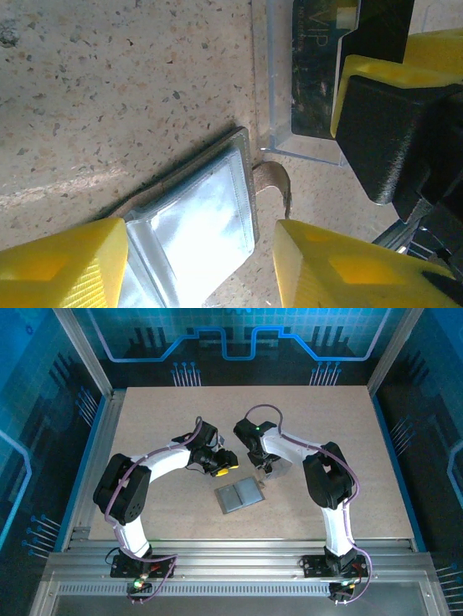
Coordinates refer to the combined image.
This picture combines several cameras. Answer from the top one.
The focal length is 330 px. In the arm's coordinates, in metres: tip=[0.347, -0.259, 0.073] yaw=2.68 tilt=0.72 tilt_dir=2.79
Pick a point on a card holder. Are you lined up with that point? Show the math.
Card holder: pixel (195, 225)
Where the gripper would land if it went straight down: (103, 154)
Gap right in the image ~ 0.039 m
Gap up in the image ~ -0.052 m
Image right, in the arm's axes = (cos(yaw), sin(yaw)) = (cos(2.68), sin(2.68)) = (-0.895, 0.445)
Image up, in the arm's axes = (-sin(yaw), cos(yaw)) = (-0.445, -0.895)
Move = gap right * image right + gap up * image up = 0.039 * (-0.895, 0.445) + (-0.052) * (-0.445, -0.895) = (-0.012, 0.064) m
Target = tip + move = (0.347, -0.259) + (-0.012, 0.064) = (0.335, -0.195) m
Length of the move = sqrt((-0.012)**2 + 0.064**2) = 0.065 m
Lined up (within 0.02 m)? 0.065 >= 0.02, so no
